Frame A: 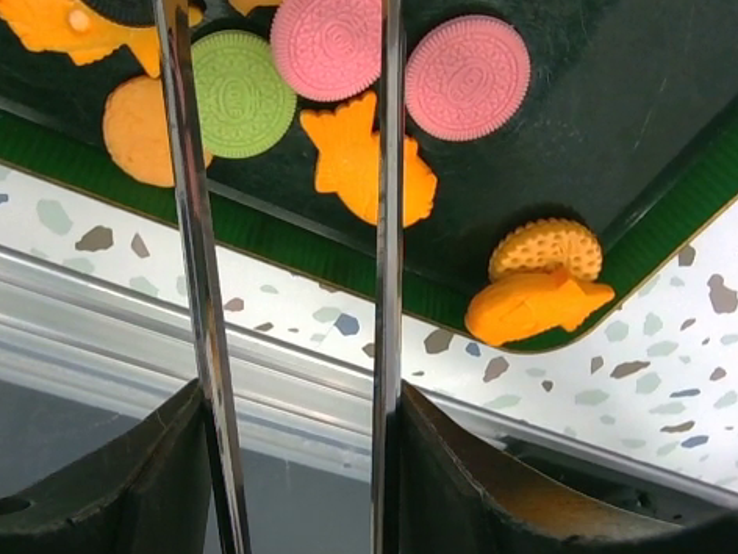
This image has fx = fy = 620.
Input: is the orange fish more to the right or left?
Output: right
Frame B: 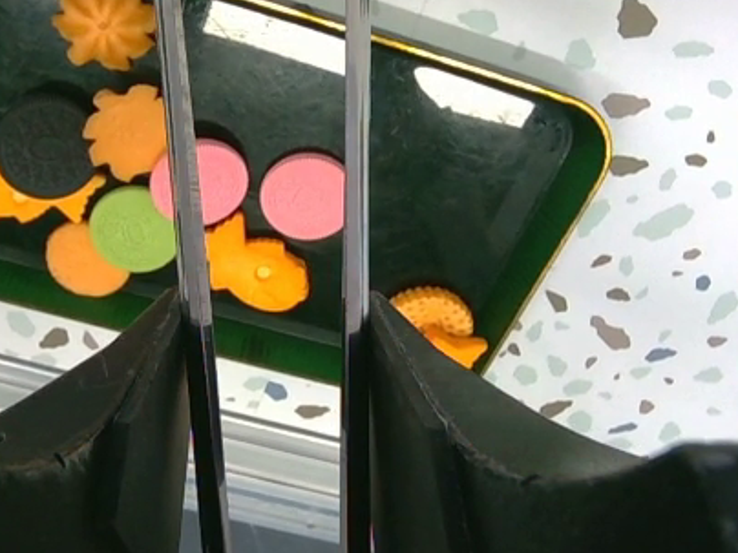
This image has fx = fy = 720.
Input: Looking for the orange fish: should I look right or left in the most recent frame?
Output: left
